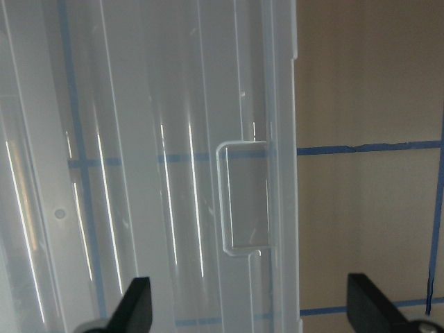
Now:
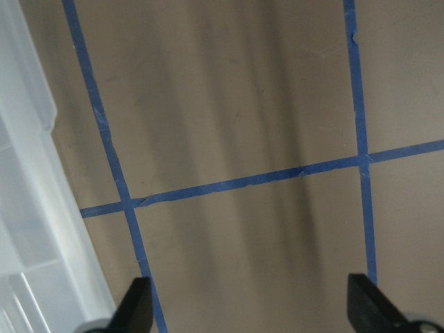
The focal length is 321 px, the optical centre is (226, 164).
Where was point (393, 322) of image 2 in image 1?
on the gripper
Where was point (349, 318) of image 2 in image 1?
on the gripper
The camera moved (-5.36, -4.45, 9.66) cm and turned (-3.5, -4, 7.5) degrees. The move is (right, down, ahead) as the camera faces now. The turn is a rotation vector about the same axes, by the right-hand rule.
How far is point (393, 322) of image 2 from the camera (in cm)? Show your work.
Match in image 1: it moves with the camera, so can't triangulate
Depth: about 11.0 cm
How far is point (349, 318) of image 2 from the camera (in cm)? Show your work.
Match in image 1: it moves with the camera, so can't triangulate
Depth: about 14.5 cm
